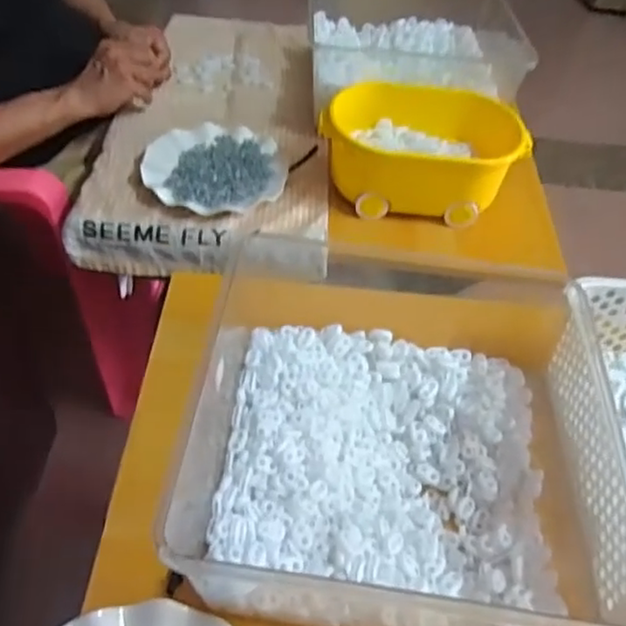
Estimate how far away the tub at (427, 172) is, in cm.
83.7
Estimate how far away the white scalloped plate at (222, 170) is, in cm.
84.8
